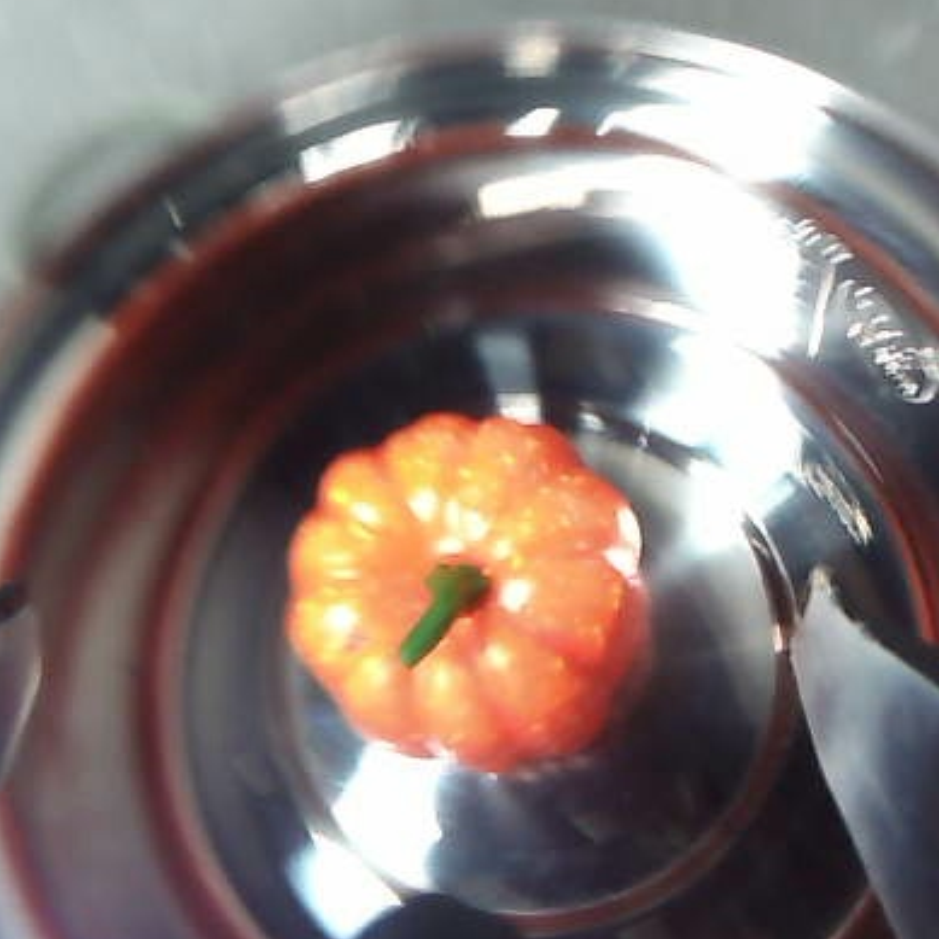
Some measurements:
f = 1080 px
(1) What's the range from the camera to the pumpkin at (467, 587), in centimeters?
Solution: 21.5
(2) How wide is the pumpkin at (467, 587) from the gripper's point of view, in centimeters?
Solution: 7.5
